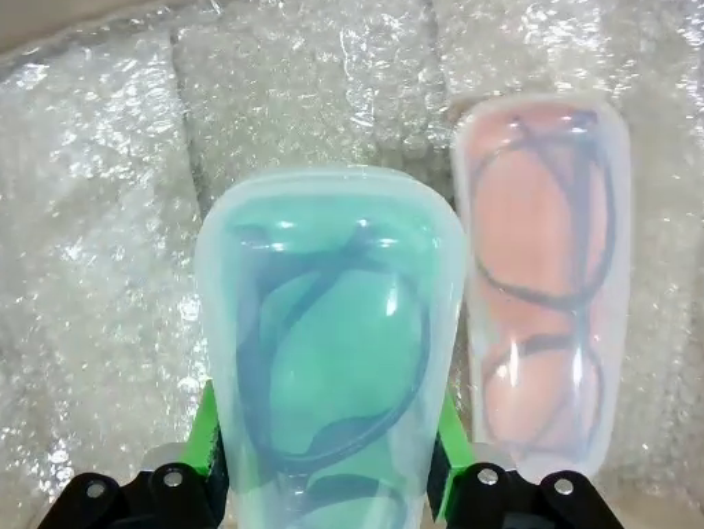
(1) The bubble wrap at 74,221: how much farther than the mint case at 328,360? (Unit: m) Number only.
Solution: 0.062
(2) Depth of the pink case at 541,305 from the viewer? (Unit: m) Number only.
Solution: 0.175
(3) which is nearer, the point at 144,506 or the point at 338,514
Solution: point at 144,506
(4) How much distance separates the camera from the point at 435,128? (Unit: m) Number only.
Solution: 0.166
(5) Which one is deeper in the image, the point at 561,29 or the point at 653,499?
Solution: point at 653,499
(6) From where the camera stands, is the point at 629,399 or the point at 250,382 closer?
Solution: point at 250,382
